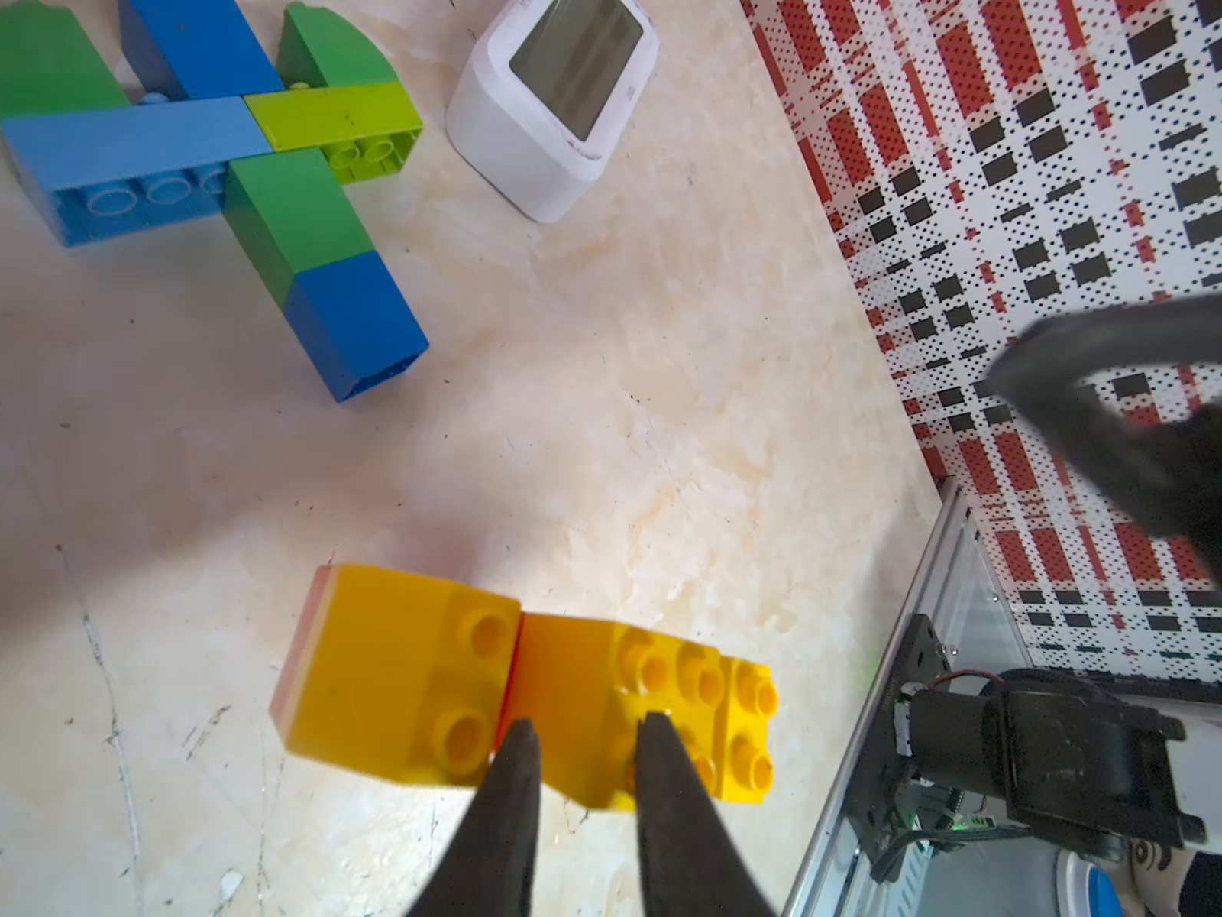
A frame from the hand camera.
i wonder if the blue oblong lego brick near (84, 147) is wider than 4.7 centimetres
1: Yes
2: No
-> 2
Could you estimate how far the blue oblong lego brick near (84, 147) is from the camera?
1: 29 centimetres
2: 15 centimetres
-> 2
